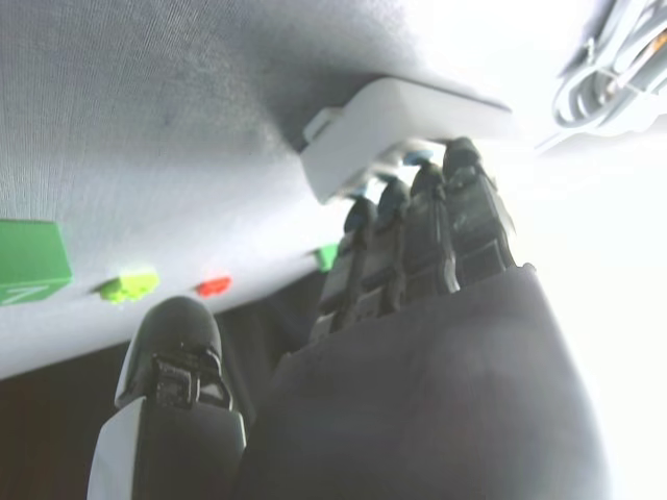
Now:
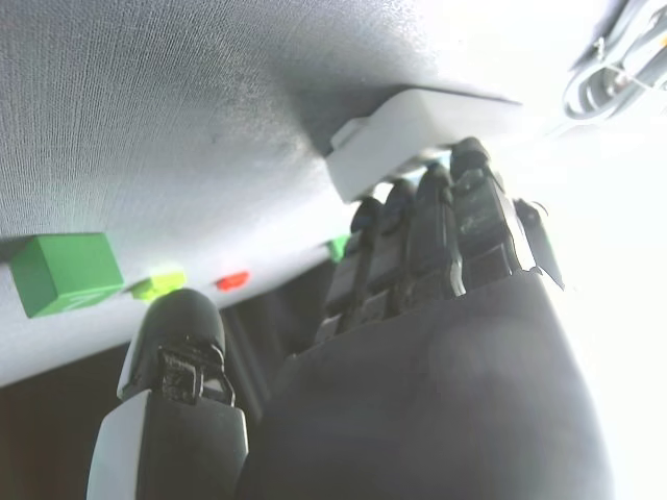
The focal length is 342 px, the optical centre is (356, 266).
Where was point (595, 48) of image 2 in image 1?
[585, 51]
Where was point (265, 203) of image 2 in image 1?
[239, 201]
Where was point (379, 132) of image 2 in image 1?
[354, 124]
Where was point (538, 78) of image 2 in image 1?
[526, 81]
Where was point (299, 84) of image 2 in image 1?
[259, 62]
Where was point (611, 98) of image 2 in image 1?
[602, 106]
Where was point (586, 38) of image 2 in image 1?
[574, 39]
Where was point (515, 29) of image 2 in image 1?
[498, 19]
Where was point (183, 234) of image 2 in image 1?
[150, 231]
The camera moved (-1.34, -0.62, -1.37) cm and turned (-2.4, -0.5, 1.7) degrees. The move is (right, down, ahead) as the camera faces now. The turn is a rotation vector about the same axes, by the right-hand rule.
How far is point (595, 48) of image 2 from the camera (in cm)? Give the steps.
Match in image 1: (585, 51)
Lens distortion: small
With the camera's turn undone = (585, 51) rotated by (2.4, 0.5, -1.7) degrees = (589, 22)
Parallax in y = 22 - 48 = -26 px
Pixels from centre = 22 - 266 = -244 px
Depth = (focal length * move down - pixels from centre * move ahead) / parallax = (342 * (-0.62) - (-244) * (-1.37)) / (-26) = (-212.04 - 334.28) / (-26) = -546.32 / (-26) = 21.0 cm
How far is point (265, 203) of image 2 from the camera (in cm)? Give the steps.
Match in image 1: (239, 201)
Lens distortion: small
With the camera's turn undone = (239, 201) rotated by (2.4, 0.5, -1.7) degrees = (239, 190)
Parallax in x = 239 - 265 = -26 px
Pixels from centre = 239 - 356 = -117 px
Depth = (focal length * move right - pixels from centre * move ahead) / parallax = (342 * (-1.34) - (-117) * (-1.37)) / (-26) = (-458.28 - 160.29) / (-26) = -618.57 / (-26) = 23.8 cm
